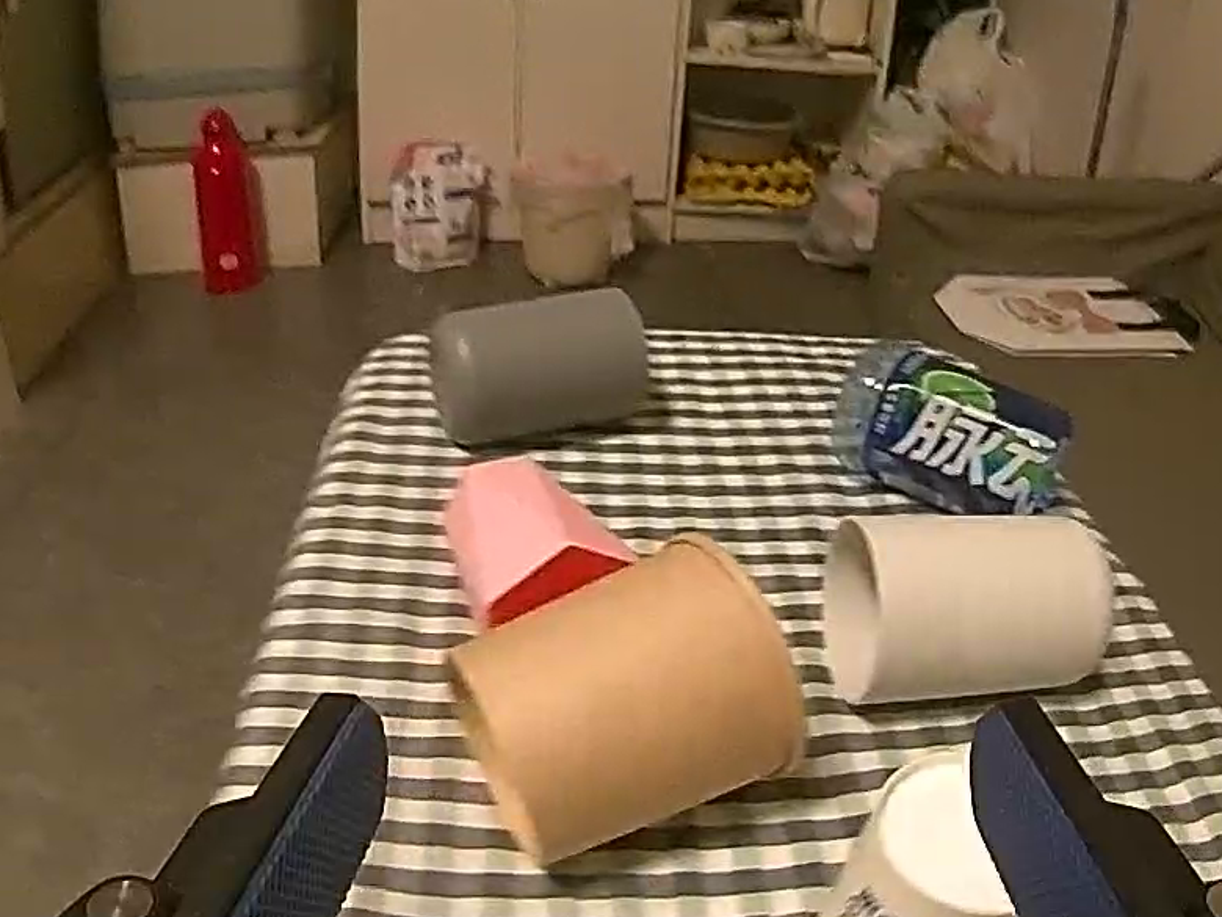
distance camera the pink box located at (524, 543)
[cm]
Roughly 32.7 cm.

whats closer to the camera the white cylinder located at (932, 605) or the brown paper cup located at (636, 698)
The brown paper cup, I think.

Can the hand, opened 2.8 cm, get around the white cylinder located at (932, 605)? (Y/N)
N.

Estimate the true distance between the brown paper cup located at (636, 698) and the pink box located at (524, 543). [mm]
Estimated: 89 mm.

